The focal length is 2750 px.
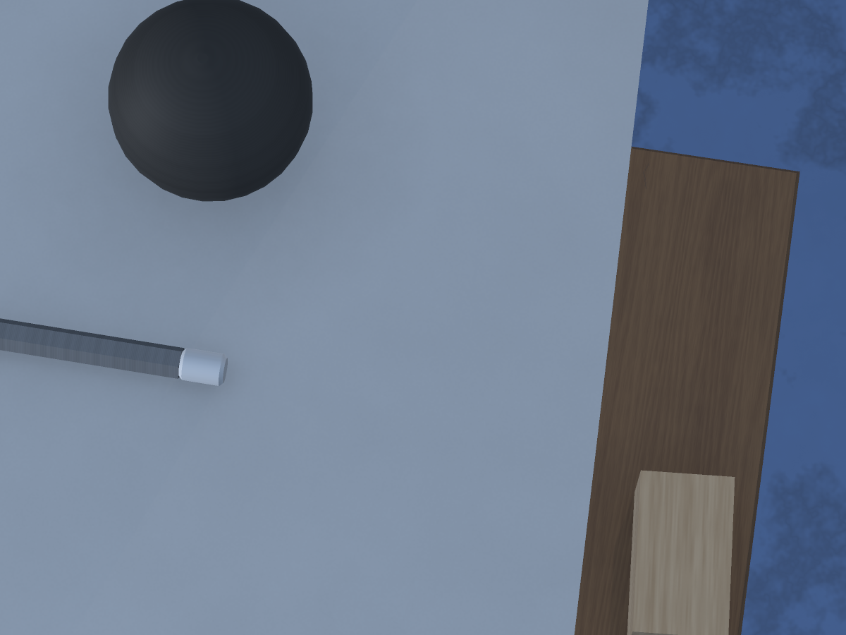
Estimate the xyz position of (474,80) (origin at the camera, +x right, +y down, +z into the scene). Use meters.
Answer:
(0.015, -0.069, 0.796)

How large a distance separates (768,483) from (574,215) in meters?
1.638

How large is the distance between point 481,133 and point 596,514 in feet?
2.374

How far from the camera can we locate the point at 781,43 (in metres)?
2.520

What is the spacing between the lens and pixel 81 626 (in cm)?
74.7

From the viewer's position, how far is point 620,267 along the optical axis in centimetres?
153.6

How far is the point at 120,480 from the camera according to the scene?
760 millimetres

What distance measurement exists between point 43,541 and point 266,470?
6.4 cm

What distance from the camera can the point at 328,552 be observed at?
0.753 metres

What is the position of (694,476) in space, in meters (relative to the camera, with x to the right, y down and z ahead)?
(0.143, 0.084, 1.450)

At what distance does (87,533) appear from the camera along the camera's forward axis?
755 mm

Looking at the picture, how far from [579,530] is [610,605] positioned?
731mm

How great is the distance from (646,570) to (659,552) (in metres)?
0.012

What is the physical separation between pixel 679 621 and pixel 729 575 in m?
0.036

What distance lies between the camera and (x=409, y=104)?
794 mm

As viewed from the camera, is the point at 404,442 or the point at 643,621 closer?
the point at 404,442

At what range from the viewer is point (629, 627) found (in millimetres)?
1451

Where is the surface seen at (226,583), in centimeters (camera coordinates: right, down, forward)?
(-5.4, 7.3, 75.1)

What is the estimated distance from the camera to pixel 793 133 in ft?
8.176

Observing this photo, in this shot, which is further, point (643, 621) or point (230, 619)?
point (643, 621)
